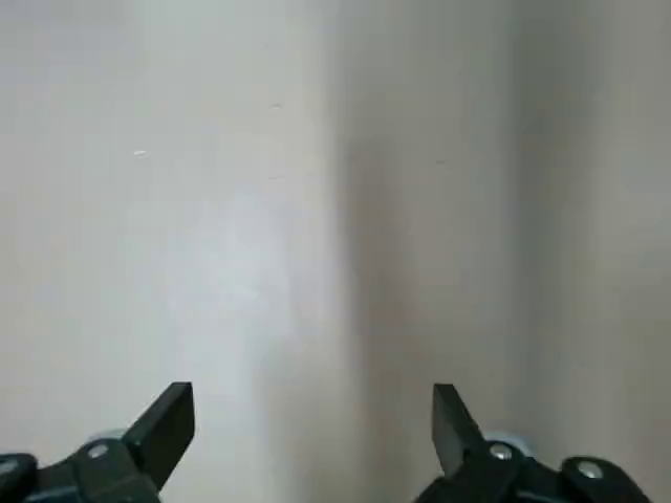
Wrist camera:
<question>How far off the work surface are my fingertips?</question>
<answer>0.325 m.</answer>
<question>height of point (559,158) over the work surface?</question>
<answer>0.000 m.</answer>
